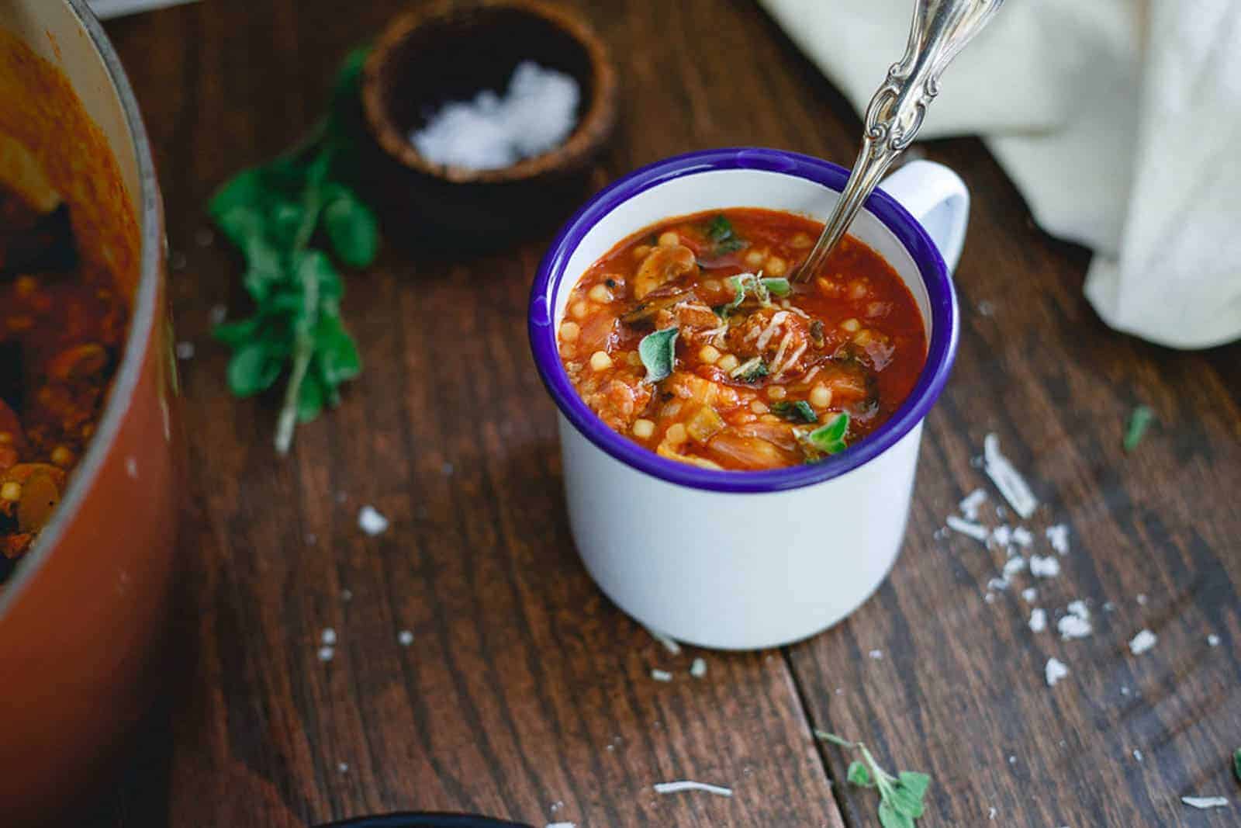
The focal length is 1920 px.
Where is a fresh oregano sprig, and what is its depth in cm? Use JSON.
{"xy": [295, 265], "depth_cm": 47.7}
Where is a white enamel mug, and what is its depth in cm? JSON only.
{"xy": [750, 517], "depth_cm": 37.6}
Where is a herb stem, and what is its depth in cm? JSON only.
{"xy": [308, 308], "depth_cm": 46.9}
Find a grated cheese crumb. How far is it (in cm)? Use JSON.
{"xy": [1008, 478], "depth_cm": 44.7}
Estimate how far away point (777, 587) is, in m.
0.399
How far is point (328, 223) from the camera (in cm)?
49.0
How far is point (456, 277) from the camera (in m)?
0.489
